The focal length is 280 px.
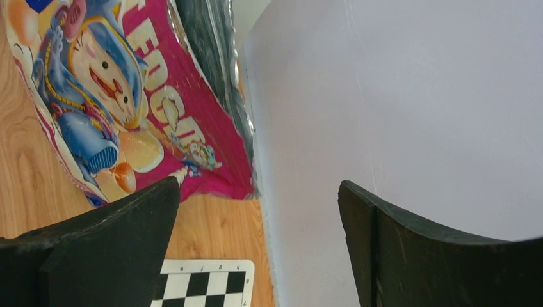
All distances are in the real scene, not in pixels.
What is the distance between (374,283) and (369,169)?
1.052 feet

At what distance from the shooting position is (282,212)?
539 millimetres

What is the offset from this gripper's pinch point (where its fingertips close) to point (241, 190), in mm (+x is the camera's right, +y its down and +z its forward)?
(-12, 7, 25)

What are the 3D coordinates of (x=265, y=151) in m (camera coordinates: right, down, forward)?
(-0.007, -0.001, 0.562)

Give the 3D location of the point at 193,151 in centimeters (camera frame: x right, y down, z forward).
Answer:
(-5.2, 0.0, 19.0)

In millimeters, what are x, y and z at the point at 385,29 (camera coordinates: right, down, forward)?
(156, -164, 365)

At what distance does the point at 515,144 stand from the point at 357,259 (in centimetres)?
27.5

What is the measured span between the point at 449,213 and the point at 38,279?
0.381 m

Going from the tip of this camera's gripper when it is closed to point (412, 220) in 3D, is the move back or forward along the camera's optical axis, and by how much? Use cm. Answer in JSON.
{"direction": "back", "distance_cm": 6.1}

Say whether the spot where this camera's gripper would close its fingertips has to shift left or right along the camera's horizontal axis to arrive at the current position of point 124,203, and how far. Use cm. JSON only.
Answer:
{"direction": "left", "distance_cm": 4.9}

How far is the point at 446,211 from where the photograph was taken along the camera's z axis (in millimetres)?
329

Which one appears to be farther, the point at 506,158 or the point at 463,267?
the point at 506,158

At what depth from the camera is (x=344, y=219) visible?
0.451 ft

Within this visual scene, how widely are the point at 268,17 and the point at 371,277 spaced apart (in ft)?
1.718

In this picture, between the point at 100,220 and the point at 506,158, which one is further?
the point at 506,158

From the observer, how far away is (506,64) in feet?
0.917

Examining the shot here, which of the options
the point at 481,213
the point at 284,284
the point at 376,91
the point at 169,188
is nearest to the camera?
the point at 169,188

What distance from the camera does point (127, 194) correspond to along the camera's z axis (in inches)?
9.12

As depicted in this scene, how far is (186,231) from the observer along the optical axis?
444 mm

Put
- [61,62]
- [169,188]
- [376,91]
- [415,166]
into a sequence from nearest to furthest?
[169,188], [61,62], [415,166], [376,91]

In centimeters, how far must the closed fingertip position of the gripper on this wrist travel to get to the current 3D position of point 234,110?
4.5

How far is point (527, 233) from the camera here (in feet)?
0.911

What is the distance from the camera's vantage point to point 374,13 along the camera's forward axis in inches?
14.67

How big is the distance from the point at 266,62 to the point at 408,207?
0.360m

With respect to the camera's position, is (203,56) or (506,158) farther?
(506,158)

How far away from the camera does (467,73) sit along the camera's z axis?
30.4 cm

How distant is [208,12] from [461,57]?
0.297 meters
